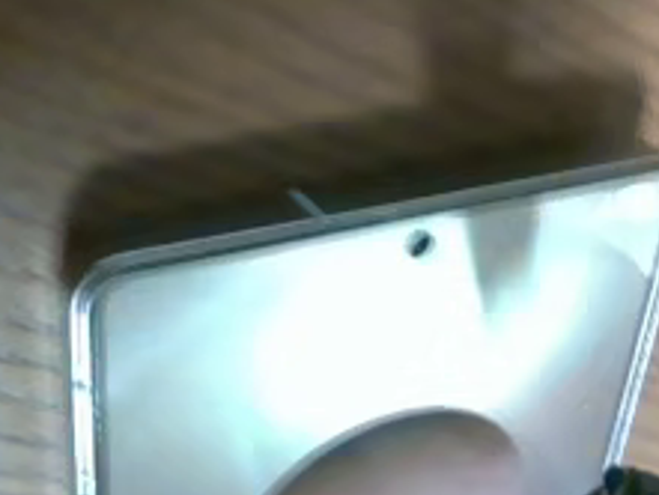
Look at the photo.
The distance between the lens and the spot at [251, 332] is 10.4 cm.
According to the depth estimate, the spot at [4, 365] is 10.0 cm from the camera.
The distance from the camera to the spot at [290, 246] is 10.1 cm.
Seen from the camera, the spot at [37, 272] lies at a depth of 9.7 cm.
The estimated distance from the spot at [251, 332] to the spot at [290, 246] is 1.1 cm.
